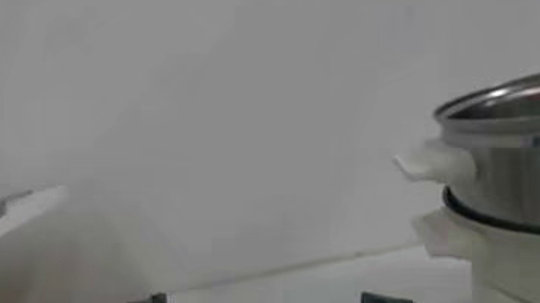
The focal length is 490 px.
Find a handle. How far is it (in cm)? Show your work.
Position in the image: (440, 163)
Opposite edges: (394, 161), (474, 161)
Span in the image = 474 − 394 = 80 px
Actual span ≈ 6.0 cm
Distance from the camera = focal length × actual span / span in the image = 490 × 6.0 / 80 = 36.8 cm
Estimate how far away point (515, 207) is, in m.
0.31
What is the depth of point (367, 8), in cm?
65.3
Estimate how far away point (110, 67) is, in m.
0.72
